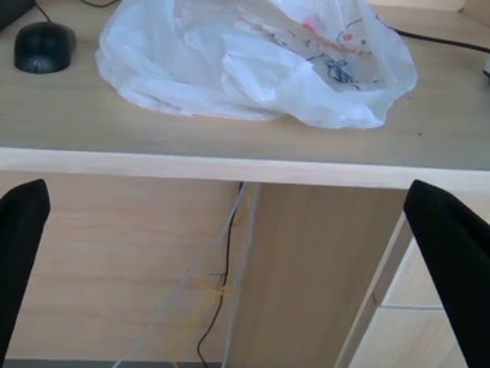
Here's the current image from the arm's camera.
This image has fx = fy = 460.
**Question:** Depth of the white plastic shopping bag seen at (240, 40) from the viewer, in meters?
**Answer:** Approximately 0.303 meters.

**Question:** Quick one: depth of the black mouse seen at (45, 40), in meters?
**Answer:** Approximately 0.420 meters.

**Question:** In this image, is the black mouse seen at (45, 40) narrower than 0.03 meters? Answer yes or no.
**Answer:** no

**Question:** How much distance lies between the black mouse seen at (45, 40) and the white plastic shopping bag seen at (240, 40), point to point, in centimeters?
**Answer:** Approximately 20.8 centimeters.

